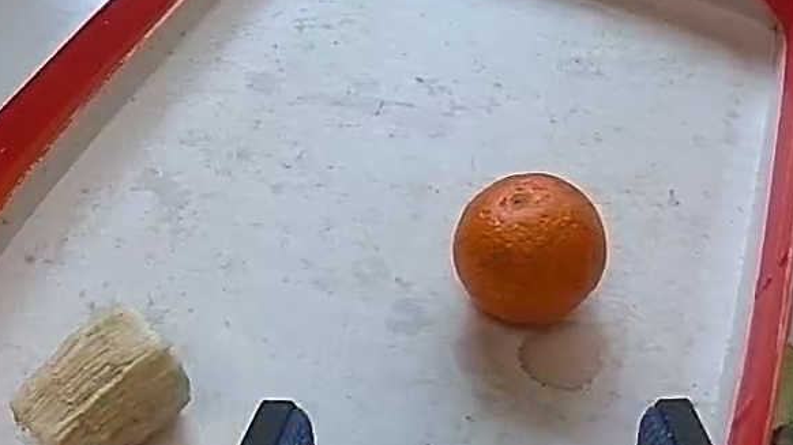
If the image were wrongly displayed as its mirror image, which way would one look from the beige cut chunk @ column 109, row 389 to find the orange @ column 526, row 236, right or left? left
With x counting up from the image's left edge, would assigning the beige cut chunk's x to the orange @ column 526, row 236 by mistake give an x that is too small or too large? too small
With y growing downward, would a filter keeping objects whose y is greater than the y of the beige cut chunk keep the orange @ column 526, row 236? no
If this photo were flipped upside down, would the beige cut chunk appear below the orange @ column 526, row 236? no
